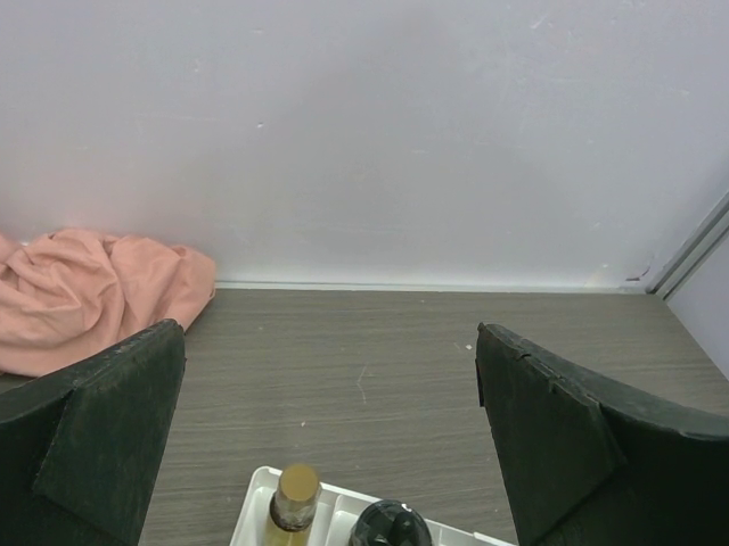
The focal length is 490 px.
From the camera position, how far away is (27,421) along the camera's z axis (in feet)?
0.237

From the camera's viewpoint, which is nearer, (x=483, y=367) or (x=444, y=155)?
(x=483, y=367)

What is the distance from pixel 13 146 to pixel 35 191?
60 mm

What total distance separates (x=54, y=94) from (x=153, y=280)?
0.708 ft

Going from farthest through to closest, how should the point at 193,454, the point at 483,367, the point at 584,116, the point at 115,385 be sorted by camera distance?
the point at 584,116
the point at 193,454
the point at 483,367
the point at 115,385

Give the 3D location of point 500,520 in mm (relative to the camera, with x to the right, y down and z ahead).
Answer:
(142, 260, 520)

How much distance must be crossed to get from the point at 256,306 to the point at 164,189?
192mm

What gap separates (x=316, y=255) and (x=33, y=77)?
0.387m

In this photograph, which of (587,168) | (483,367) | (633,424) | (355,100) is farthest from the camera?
(587,168)

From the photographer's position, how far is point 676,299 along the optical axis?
34.09 inches

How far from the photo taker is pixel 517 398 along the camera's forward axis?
0.118m

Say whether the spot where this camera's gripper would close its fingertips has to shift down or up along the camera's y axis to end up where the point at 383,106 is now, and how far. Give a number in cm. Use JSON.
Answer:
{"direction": "up", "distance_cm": 20.9}

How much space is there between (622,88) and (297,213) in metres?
0.423

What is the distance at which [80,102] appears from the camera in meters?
0.492

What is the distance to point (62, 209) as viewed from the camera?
572 mm

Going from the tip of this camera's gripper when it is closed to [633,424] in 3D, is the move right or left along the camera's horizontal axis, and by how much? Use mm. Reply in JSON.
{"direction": "right", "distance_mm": 50}

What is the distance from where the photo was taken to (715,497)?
5.8 cm

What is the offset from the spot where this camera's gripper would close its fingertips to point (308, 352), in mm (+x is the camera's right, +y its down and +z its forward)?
(-62, 82, 475)

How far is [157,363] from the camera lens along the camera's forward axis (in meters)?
0.124

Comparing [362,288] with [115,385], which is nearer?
[115,385]

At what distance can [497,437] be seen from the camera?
13.3cm

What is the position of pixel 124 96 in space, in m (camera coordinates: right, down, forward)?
(-0.249, -0.184, 0.497)

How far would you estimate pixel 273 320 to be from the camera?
0.650 m

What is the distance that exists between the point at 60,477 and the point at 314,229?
0.595 meters

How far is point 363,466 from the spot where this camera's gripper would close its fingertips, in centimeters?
42.7

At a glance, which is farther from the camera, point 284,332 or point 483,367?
point 284,332

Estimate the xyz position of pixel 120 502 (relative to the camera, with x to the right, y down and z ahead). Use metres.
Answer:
(-0.053, 0.050, 0.103)
